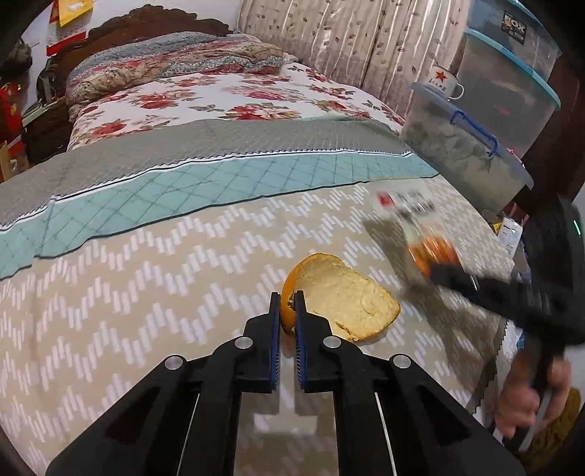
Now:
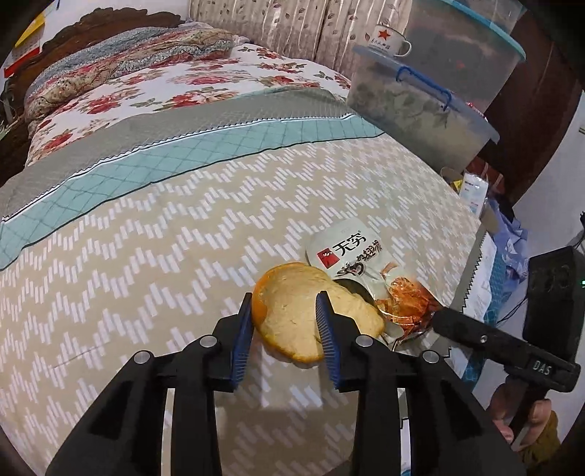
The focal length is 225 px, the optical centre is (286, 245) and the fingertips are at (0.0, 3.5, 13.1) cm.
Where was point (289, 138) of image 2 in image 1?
[357, 172]
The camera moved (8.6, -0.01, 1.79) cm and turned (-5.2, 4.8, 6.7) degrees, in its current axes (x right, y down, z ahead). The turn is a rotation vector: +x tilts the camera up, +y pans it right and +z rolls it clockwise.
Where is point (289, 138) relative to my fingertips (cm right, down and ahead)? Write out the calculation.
Match in image 1: (357, 172)
Lens distortion: too large to triangulate
Estimated depth ~ 29.5 cm
Right of the camera ~ 0.4 cm
Down from the camera ~ -15.3 cm
Offset = (right, down, depth) - fingertips = (0.4, -15.3, 29.5) - (0.0, 3.5, 13.1) = (0.4, -18.8, 16.4) cm
Would closing now pinch that exact spot? no
